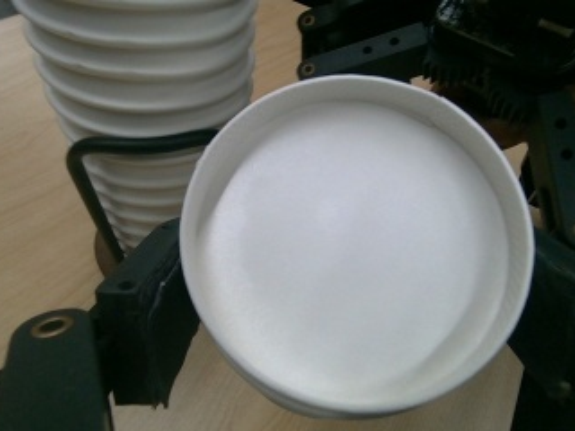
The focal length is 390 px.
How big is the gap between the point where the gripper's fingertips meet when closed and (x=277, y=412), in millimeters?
142

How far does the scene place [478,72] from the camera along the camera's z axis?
0.410 feet

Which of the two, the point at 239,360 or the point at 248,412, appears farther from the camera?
the point at 248,412

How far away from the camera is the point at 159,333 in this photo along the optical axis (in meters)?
0.074

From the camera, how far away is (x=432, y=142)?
7.6 centimetres

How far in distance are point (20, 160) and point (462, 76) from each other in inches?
12.63

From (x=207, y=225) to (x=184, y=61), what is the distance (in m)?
0.084

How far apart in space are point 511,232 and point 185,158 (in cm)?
13.2

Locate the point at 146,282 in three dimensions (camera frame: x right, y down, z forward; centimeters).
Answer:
(-2.6, 1.2, 7.2)

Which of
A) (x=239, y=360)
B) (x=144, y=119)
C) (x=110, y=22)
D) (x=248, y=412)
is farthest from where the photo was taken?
(x=248, y=412)

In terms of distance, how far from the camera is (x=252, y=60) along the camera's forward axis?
17.2 centimetres

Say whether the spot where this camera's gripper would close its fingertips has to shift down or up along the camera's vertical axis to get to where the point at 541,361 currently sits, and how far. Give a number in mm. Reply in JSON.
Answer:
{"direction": "down", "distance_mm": 21}

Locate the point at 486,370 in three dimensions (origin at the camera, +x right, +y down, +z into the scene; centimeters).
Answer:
(12.4, 9.7, 23.8)

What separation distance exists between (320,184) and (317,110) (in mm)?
15

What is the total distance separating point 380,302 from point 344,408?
19 mm

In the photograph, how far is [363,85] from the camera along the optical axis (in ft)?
0.246

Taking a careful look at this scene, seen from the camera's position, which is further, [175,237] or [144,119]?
[144,119]

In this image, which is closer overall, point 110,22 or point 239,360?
point 239,360

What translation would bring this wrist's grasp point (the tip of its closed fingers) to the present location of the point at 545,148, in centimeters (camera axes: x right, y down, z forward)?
(6.5, -2.8, 0.1)

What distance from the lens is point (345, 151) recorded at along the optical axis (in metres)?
0.077

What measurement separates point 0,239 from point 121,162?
16.1cm

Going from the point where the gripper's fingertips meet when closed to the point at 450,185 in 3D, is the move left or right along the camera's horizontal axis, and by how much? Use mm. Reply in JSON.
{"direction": "right", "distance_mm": 19}

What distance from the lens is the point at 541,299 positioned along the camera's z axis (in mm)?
73

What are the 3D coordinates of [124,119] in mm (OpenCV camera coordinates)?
(-61, -36, 149)

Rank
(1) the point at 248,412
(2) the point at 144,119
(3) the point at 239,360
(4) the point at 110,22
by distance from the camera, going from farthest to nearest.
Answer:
(1) the point at 248,412, (2) the point at 144,119, (4) the point at 110,22, (3) the point at 239,360

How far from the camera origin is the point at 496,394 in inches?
8.99

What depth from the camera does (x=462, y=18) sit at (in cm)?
12.0
